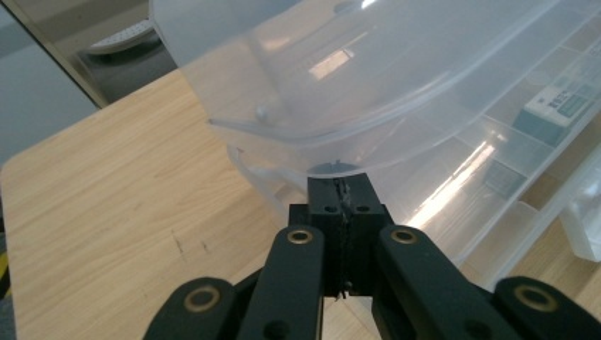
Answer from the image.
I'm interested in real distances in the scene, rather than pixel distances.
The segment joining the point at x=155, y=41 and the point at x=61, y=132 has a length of 159.2 cm.
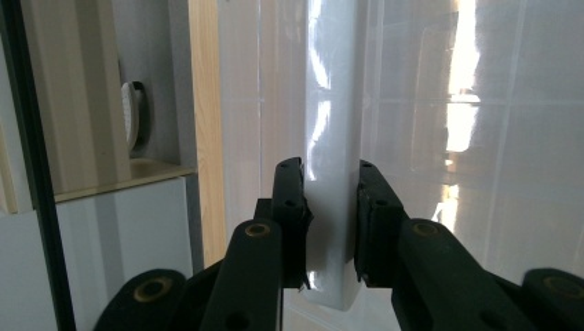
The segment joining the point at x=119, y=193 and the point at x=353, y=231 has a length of 141.7 cm.
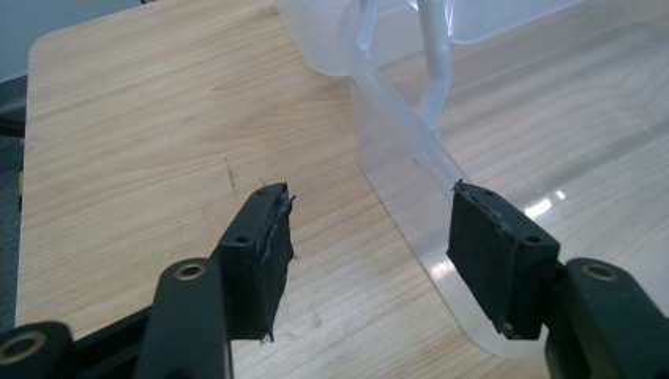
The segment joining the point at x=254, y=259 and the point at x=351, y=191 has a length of 16.8 cm.
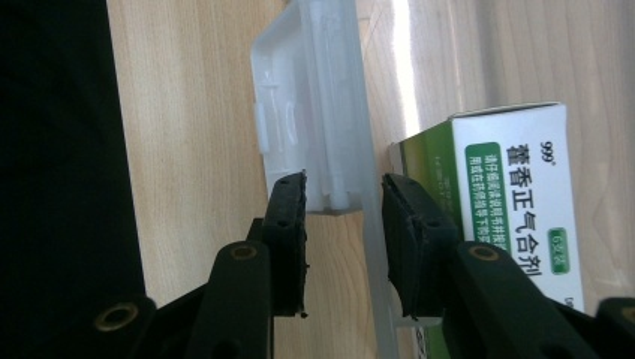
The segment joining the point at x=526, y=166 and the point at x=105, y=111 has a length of 26.2 cm.
